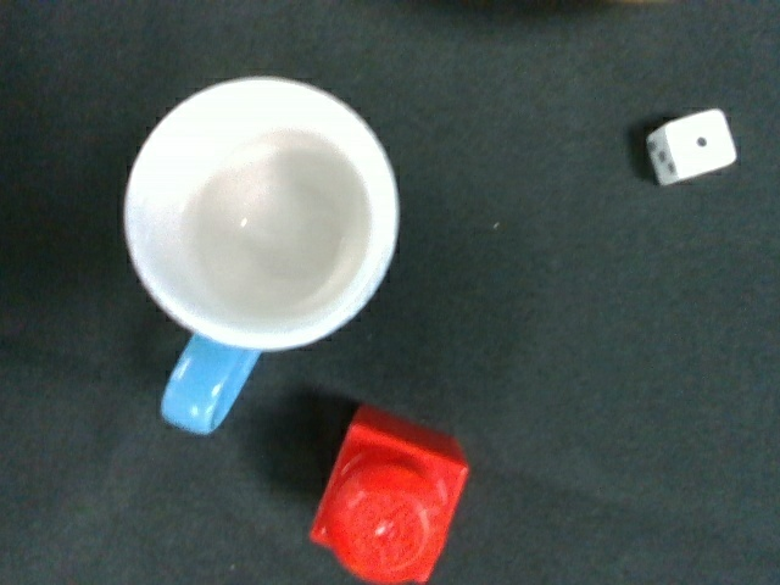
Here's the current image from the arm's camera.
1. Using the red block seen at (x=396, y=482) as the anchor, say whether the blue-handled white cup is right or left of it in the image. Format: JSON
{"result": "left"}
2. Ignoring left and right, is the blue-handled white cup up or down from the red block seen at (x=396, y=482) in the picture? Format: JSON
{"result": "up"}
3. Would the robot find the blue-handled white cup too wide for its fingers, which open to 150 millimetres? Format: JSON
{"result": false}
